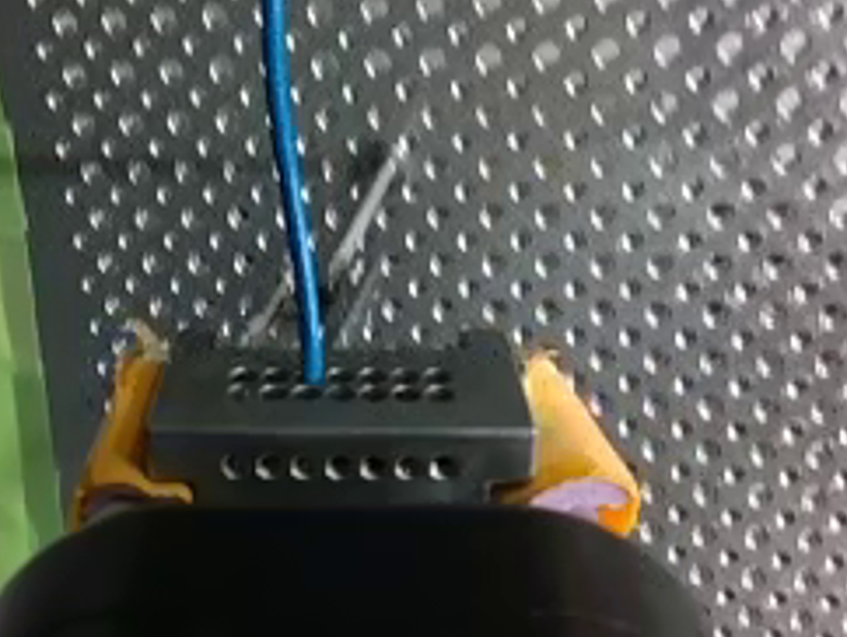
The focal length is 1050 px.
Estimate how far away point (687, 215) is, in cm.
37.9
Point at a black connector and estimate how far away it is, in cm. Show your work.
Position in the image: (344, 407)
Endpoints: (151, 425), (525, 415)
Size in the image = sqrt((525 - 151)^2 + (425 - 415)^2) = 374 px
Real size: about 4.1 cm
Depth = focal length * real size / size in the image = 1050 * 4.1 / 374 = 11.5 cm
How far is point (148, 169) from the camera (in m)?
0.417
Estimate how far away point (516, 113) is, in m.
0.378
